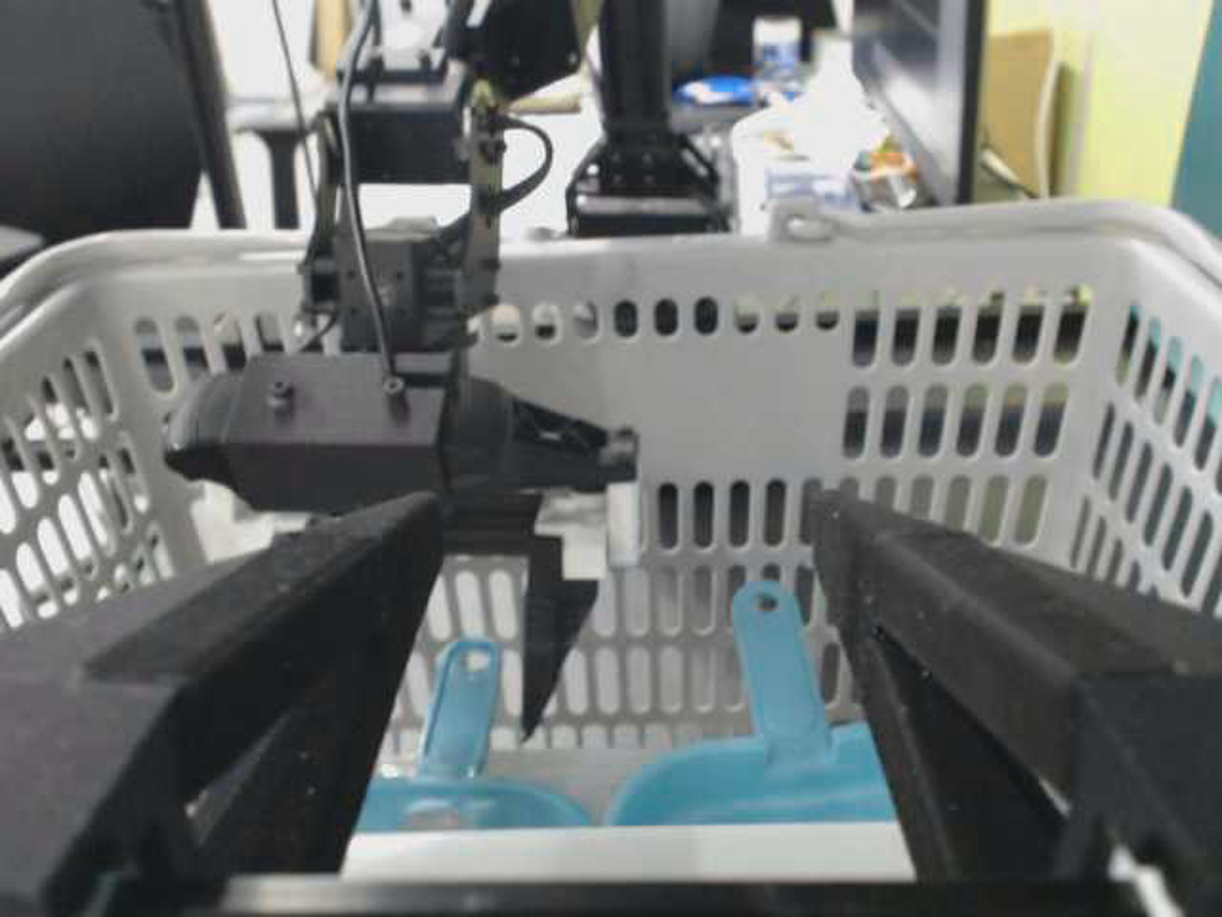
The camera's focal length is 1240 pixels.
### check: width of the handle seen at (787, 705) < 1 centimeter? Write 1 for yes and 0 for no.
0

### How far from the camera would you say the handle seen at (787, 705) is (cm)?
approximately 39 centimeters

